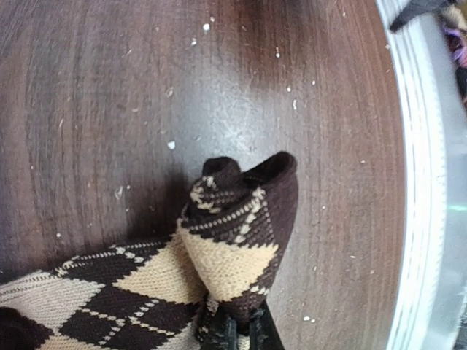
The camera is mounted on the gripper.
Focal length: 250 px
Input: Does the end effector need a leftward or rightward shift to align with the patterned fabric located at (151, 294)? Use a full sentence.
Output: Aligning the TCP with the patterned fabric located at (151, 294) requires a shift to the left.
